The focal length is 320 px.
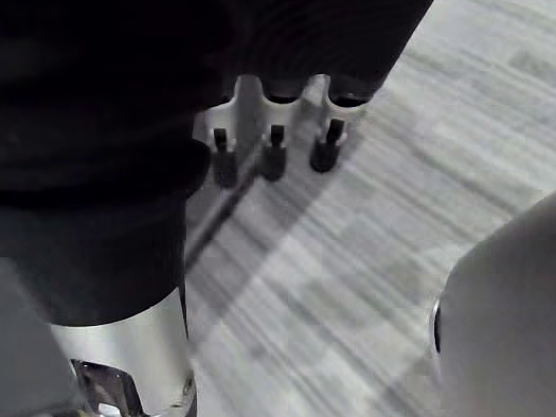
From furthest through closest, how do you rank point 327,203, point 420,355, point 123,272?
point 327,203
point 420,355
point 123,272

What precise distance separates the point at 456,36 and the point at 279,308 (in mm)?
608

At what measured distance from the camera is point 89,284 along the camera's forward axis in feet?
0.199

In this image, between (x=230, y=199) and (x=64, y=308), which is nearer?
(x=64, y=308)

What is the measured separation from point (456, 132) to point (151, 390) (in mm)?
630

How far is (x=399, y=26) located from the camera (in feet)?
0.254

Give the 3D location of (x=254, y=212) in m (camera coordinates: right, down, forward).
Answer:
(-0.052, 0.008, 0.726)

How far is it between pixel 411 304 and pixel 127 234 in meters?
0.571

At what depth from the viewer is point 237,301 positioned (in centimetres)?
69.6

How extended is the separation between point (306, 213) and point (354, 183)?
0.112m

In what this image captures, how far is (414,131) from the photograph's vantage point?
0.606 metres

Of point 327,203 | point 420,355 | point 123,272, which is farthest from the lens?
point 327,203

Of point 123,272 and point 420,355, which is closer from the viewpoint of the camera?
point 123,272

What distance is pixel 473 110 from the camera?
568 millimetres

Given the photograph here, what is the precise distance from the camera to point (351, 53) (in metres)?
0.074

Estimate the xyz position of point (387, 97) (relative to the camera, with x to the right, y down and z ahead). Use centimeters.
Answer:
(21.1, -21.3, 64.2)

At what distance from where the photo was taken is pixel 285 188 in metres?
0.702

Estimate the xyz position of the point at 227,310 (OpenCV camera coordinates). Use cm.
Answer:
(-11.4, 22.8, 70.5)

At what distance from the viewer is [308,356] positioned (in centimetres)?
60.1

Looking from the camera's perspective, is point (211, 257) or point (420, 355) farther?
point (211, 257)

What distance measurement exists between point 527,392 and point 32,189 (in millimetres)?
190

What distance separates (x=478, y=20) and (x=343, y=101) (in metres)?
0.662

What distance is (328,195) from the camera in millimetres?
654
